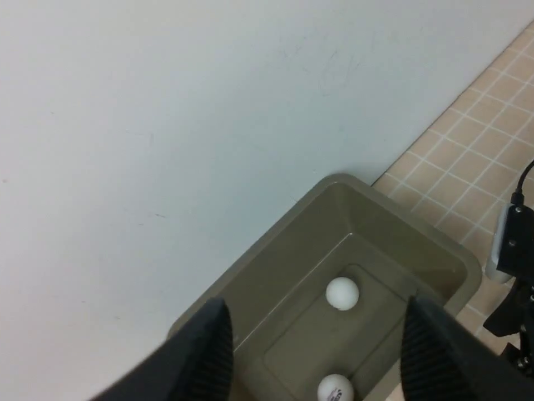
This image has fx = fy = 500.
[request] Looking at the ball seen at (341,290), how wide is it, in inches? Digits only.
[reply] 1.5
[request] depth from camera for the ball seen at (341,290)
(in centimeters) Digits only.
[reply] 58.3
